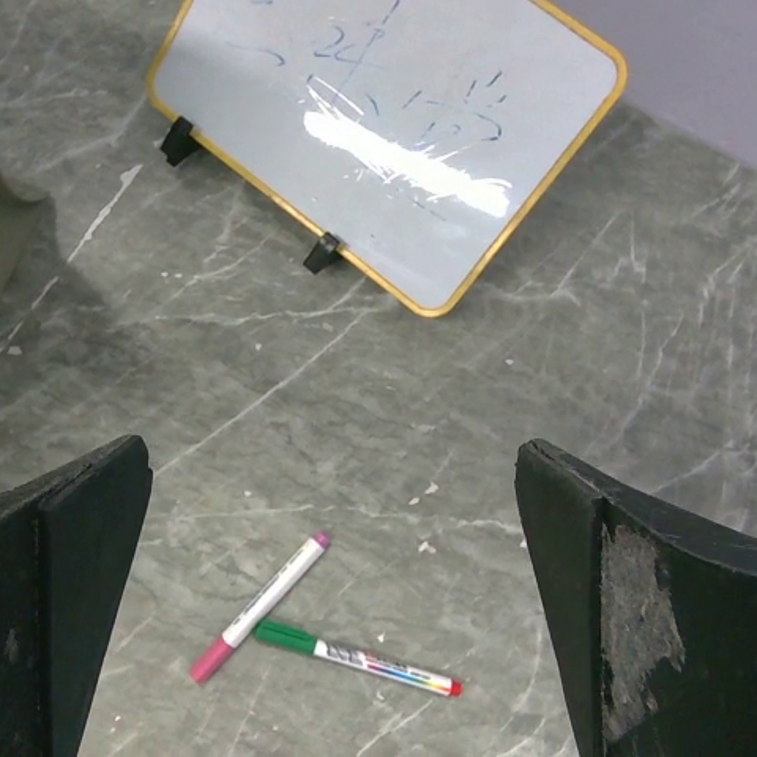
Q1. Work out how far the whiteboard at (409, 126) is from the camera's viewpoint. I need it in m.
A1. 0.433

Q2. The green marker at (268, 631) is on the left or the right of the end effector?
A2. left

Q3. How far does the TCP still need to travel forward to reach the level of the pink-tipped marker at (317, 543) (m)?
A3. 0.098

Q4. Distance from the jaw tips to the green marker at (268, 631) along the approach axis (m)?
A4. 0.045

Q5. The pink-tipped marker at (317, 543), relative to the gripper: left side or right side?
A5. left

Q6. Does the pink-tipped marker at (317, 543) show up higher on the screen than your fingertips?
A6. no

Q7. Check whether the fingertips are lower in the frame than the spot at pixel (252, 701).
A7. no

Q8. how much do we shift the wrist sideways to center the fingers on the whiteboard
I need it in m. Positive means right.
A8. +0.040

